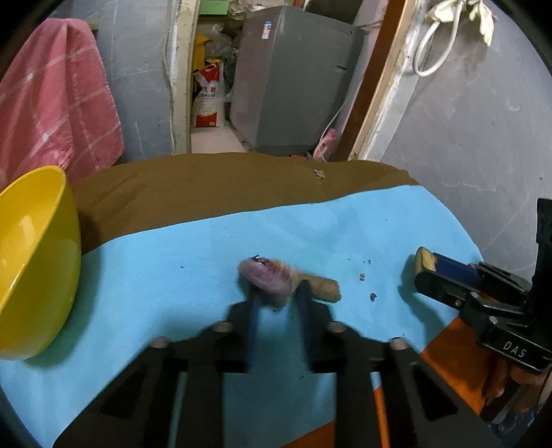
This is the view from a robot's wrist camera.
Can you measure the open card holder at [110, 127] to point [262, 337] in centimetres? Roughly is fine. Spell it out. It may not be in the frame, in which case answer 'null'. null
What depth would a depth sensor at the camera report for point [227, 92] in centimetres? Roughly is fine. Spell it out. one hundred nineteen centimetres
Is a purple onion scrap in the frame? yes
